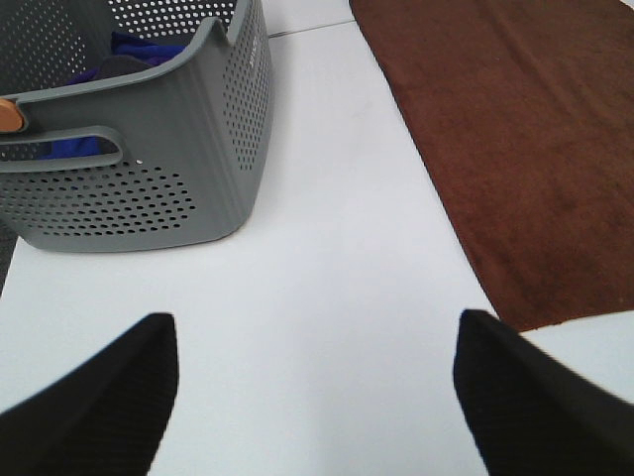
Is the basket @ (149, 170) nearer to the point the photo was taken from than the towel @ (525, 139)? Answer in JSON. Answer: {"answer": true}
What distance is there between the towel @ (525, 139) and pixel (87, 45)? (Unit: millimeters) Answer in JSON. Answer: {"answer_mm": 444}
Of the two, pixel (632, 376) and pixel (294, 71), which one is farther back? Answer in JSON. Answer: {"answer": "pixel (294, 71)"}
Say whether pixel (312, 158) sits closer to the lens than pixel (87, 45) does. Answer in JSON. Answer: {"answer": true}
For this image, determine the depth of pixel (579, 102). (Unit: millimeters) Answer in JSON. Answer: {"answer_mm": 423}
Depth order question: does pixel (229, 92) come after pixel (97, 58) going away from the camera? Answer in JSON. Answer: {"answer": false}
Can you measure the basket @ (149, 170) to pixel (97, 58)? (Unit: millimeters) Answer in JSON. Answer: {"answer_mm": 282}
